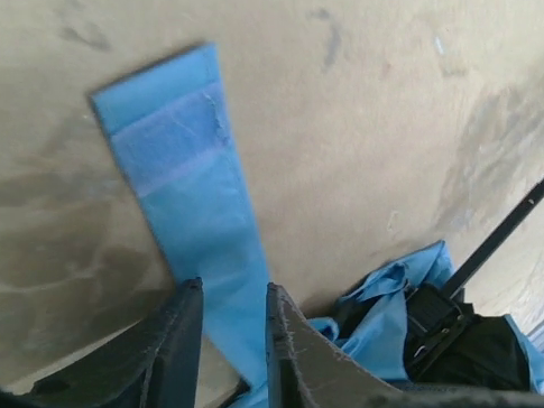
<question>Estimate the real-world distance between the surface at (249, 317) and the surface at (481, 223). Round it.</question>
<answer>About 16 cm</answer>
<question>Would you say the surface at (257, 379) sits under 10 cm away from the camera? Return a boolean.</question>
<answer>False</answer>
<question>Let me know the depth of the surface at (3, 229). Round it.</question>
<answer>About 10 cm</answer>
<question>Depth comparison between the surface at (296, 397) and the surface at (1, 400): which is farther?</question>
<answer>The surface at (296, 397)</answer>
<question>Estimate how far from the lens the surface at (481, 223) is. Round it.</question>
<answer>About 27 cm</answer>
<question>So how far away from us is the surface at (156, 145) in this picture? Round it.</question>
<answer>About 12 cm</answer>
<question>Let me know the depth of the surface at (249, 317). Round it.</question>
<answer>About 17 cm</answer>
